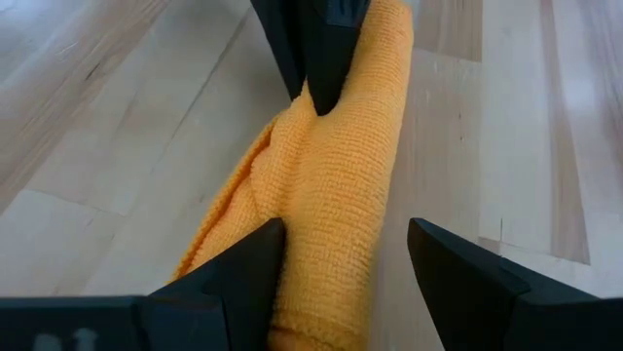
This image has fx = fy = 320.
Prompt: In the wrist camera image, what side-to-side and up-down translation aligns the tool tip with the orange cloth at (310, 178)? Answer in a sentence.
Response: Lining the jaws up with the orange cloth at (310, 178) requires a translation of 1.2 centimetres left and 1.6 centimetres up.

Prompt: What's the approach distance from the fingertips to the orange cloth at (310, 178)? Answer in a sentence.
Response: Counting only the direction the gripper points, the orange cloth at (310, 178) is ahead of the jaw tips by 1.0 centimetres.

